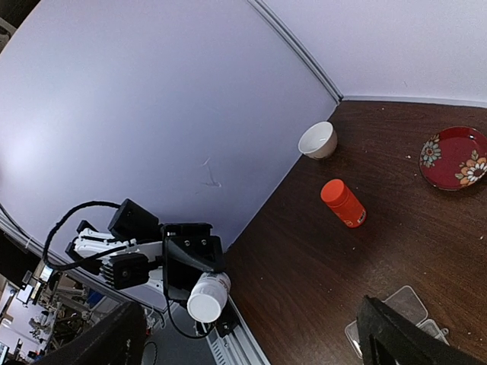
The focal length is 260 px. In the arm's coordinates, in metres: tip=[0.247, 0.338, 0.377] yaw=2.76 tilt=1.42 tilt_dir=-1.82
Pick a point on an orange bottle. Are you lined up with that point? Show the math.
Orange bottle: pixel (337, 195)
Where the gripper would land if lowered vertically: below the image
Error right in the image ≈ -0.004 m
Error up in the image ≈ 0.309 m
Image right, in the arm's axes = (cos(yaw), sin(yaw)) = (cos(2.76), sin(2.76)) = (-0.928, 0.372)
Image up, in the arm's axes = (-sin(yaw), cos(yaw)) = (-0.372, -0.928)
Move = error right × image right + error up × image up = -0.004 × (-0.928, 0.372) + 0.309 × (-0.372, -0.928) = (-0.111, -0.288) m
Target = tip + move = (0.247, 0.338) + (-0.111, -0.288) = (0.136, 0.050) m
Length of the move = √((-0.111)² + (-0.288)²) = 0.309 m
Lined up (within 0.02 m)? 0.309 ≥ 0.02, so no
